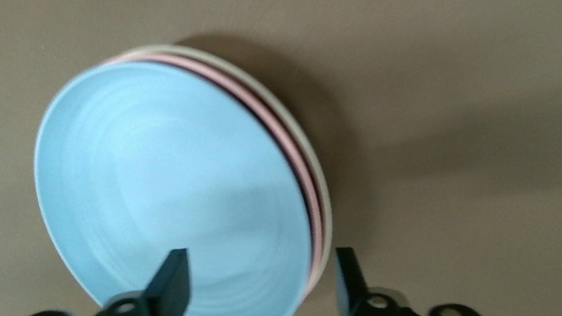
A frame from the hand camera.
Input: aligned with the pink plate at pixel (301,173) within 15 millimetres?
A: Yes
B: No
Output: B
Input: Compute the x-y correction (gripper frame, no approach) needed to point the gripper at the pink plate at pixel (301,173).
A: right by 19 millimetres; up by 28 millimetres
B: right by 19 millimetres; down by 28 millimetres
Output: A
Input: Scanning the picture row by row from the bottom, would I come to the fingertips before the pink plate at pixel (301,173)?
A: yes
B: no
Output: A
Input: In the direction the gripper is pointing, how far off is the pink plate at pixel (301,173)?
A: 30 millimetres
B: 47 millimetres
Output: B
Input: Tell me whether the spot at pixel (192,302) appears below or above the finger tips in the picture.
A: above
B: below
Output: B
